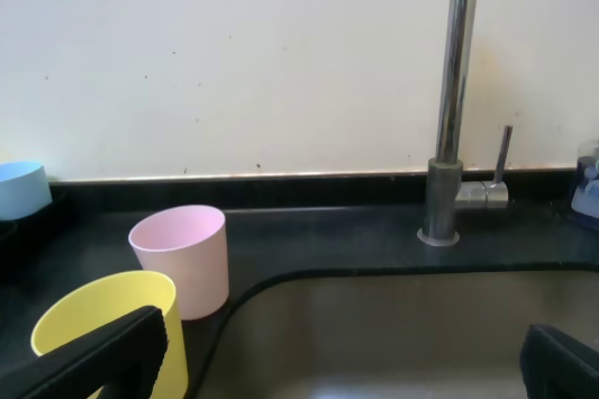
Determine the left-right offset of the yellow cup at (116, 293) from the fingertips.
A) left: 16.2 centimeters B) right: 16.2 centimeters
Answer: A
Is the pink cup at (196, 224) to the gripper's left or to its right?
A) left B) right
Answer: A
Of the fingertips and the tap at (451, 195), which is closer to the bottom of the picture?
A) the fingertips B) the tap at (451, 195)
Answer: A
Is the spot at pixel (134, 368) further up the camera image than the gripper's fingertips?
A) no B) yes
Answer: A
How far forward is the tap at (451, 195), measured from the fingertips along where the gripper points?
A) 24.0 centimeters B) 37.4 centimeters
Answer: A
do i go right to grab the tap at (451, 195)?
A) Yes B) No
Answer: A
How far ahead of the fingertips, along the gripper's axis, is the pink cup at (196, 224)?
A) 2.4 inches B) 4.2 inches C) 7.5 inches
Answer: C
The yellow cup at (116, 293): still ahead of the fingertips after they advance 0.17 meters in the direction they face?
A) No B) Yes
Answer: A
